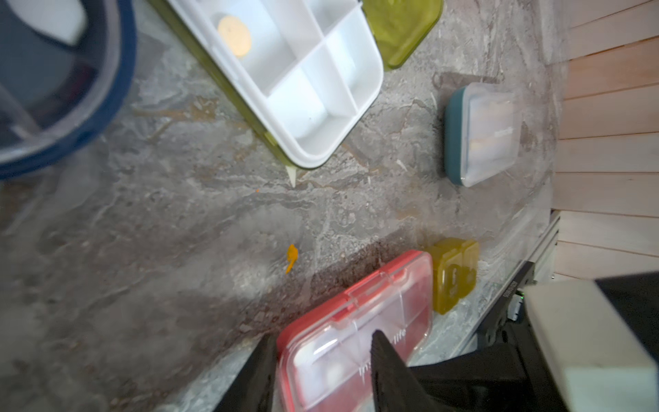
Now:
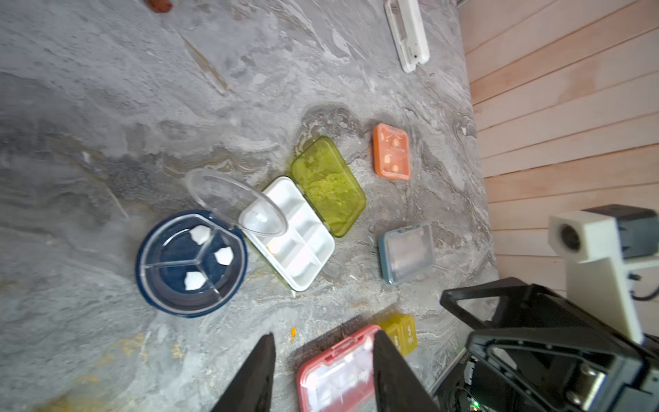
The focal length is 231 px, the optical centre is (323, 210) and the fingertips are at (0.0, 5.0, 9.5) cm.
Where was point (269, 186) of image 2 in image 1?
out of view
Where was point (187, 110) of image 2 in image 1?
out of view
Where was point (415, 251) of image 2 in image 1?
[501, 132]
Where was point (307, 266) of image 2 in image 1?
[321, 119]
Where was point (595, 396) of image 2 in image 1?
out of view
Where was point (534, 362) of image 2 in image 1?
out of view
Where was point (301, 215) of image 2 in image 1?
out of view
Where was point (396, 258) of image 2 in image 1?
[475, 139]
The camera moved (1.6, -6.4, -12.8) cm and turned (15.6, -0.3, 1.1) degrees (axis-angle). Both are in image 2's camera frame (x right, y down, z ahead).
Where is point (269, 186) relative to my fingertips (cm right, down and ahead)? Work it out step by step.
In image 1: out of view, so can't triangulate
Depth ≈ 21.6 cm
Right of the camera ≈ -5.0 cm
Down from the camera ≈ -2.1 cm
From the fingertips = (right, down, depth) - fingertips = (-5.0, -2.1, 21.6) - (0.0, 5.0, 9.5) = (-5.0, -7.1, 12.1) cm
Between the fingers? no
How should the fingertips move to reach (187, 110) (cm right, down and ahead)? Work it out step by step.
In image 1: out of view, so can't triangulate
Depth ≈ 19.1 cm
Right of the camera ≈ -11.3 cm
Down from the camera ≈ -7.8 cm
From the fingertips = (right, down, depth) - fingertips = (-11.3, -7.8, 19.1) - (0.0, 5.0, 9.5) = (-11.3, -12.8, 9.6) cm
Between the fingers? no
